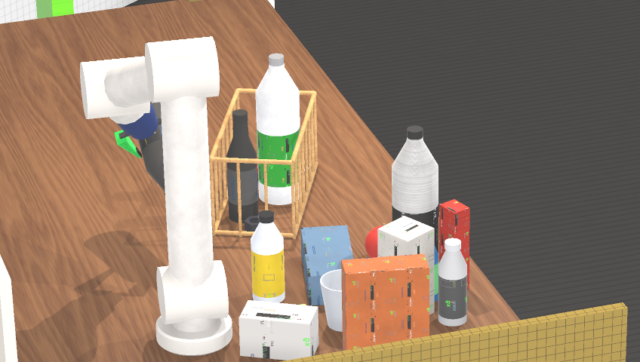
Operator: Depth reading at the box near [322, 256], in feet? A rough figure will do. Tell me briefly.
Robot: The box near [322, 256] appears at a camera distance of 16 ft.
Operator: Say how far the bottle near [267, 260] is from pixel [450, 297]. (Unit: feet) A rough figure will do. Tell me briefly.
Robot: The actual distance between the bottle near [267, 260] and pixel [450, 297] is close to 1 ft.
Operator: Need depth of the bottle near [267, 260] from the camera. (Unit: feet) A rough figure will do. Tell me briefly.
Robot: From the lens, the bottle near [267, 260] is about 16 ft away.
